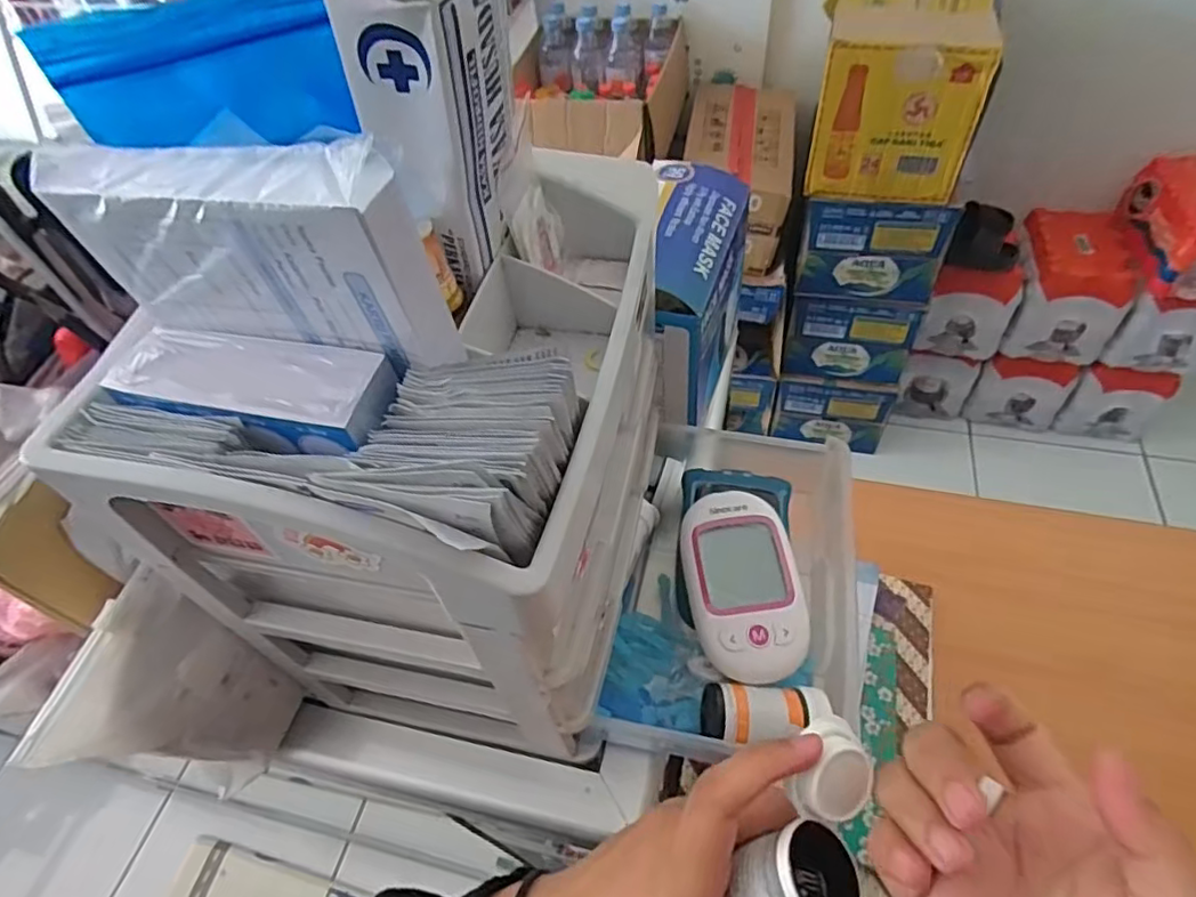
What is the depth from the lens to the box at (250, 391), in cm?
20.2
